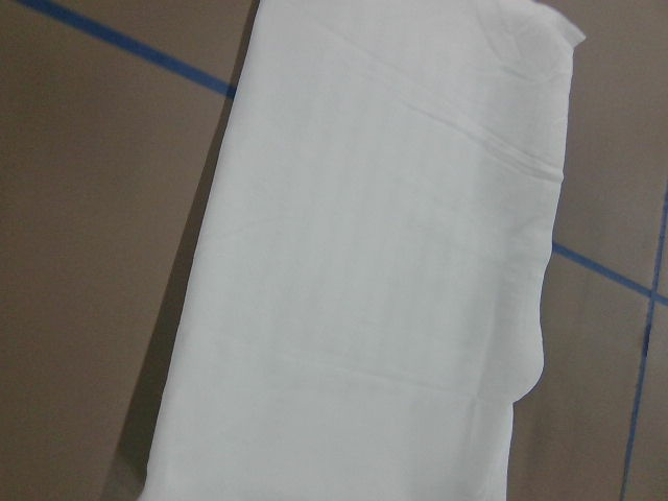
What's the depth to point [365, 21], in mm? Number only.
394

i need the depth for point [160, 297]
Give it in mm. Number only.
313

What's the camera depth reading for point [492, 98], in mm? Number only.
460

